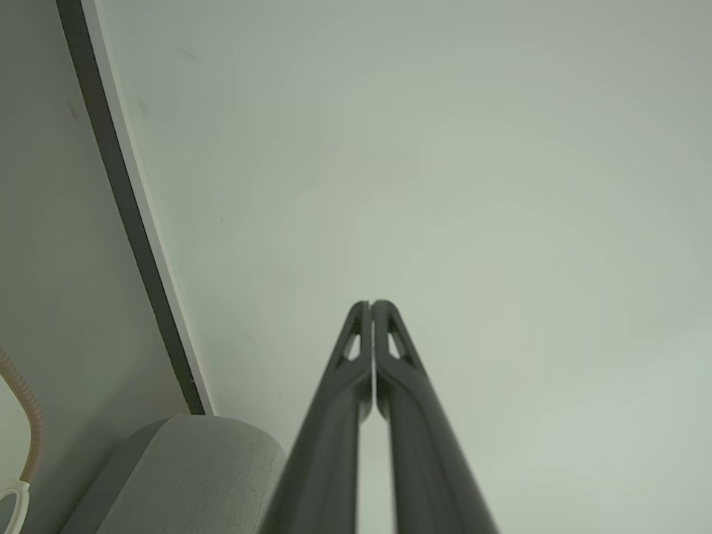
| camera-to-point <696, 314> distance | 72.7 cm |
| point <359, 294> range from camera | 75.3 cm |
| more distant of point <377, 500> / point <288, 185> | point <377, 500> |
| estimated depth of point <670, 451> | 91.6 cm |
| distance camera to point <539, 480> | 99.8 cm |
